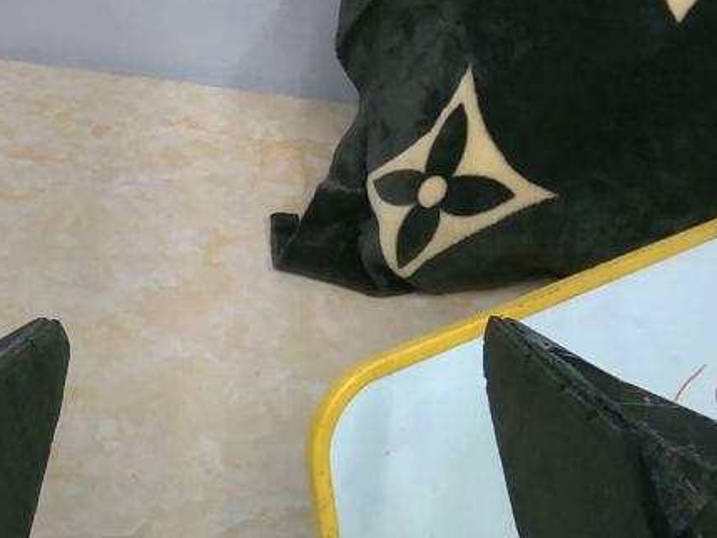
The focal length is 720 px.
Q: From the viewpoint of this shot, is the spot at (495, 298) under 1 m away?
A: Yes.
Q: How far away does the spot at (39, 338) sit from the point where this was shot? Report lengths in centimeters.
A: 12.5
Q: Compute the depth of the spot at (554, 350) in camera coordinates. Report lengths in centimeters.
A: 12.9
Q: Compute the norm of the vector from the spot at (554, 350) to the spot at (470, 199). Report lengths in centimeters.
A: 39.8
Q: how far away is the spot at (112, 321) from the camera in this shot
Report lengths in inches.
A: 19.5
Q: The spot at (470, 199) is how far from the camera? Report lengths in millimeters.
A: 520
